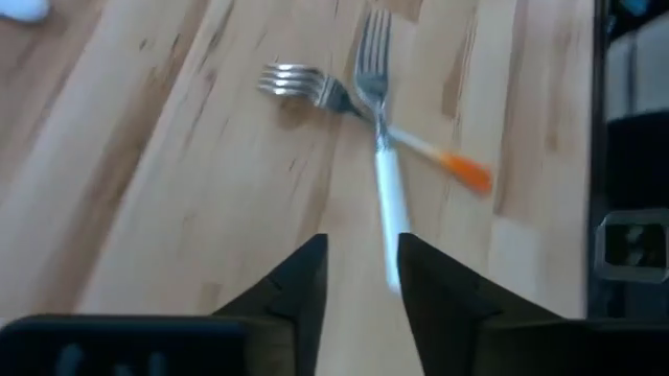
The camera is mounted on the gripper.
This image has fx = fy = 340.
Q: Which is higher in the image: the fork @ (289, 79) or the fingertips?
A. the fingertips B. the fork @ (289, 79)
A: B.
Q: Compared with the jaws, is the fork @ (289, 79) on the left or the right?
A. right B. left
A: B.
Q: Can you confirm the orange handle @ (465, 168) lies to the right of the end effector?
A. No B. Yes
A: B.
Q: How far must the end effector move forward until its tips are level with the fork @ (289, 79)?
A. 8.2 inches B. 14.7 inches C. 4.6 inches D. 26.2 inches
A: C.
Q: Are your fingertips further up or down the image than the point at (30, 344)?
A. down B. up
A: B.
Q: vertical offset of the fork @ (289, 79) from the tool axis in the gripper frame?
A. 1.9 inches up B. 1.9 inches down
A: A.
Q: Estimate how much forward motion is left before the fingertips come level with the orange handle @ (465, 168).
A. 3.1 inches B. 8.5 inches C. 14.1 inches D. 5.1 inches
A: D.
